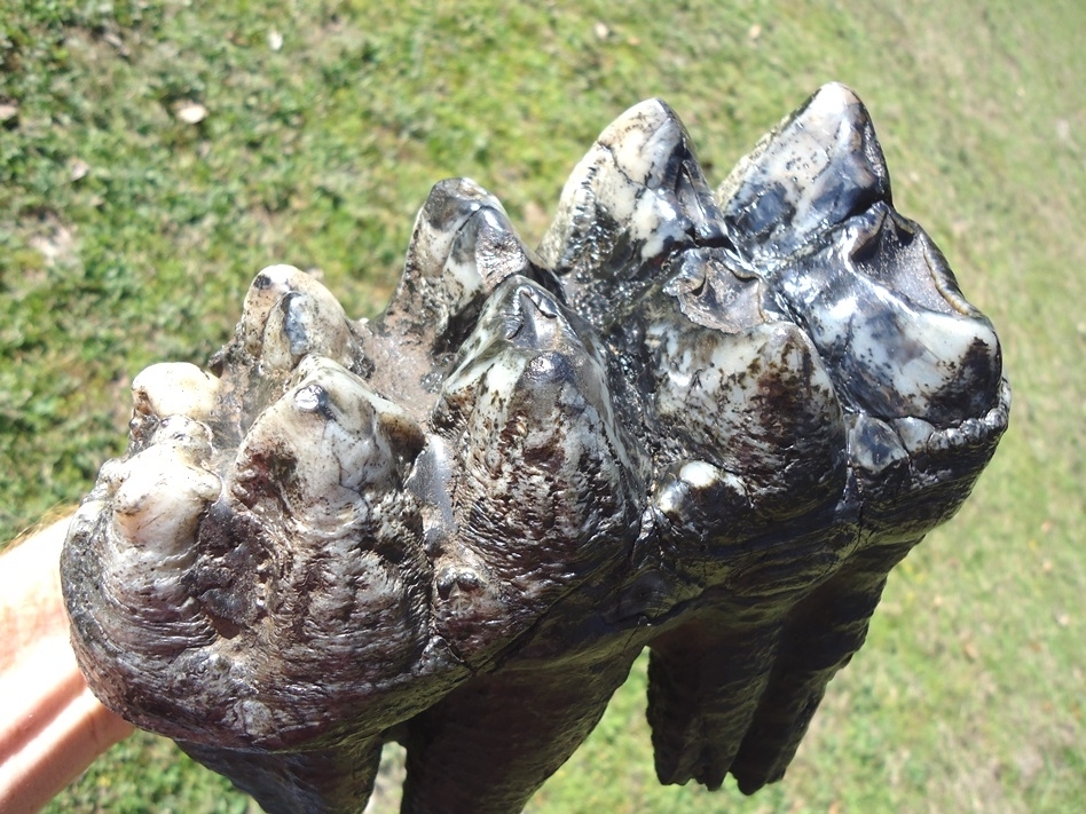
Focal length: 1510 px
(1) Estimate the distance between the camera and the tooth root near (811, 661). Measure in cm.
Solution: 29.6
